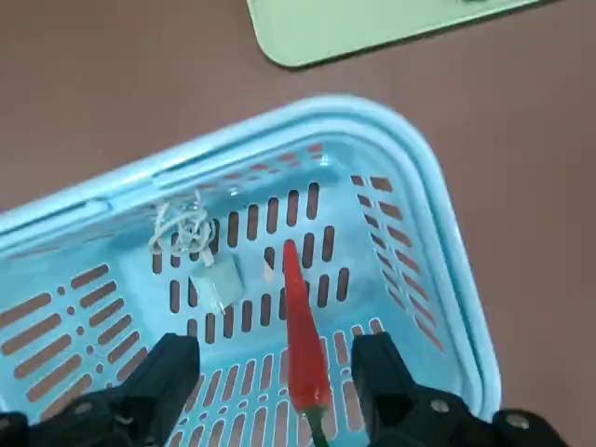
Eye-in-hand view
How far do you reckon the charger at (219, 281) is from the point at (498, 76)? The distance of the charger at (219, 281) from the point at (498, 76) is about 33 centimeters.
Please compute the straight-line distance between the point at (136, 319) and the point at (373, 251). distance from the point at (136, 319) to the point at (373, 251) is roughly 26 centimeters
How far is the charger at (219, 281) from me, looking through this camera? From where the picture was taken, the charger at (219, 281) is about 35 centimeters away.
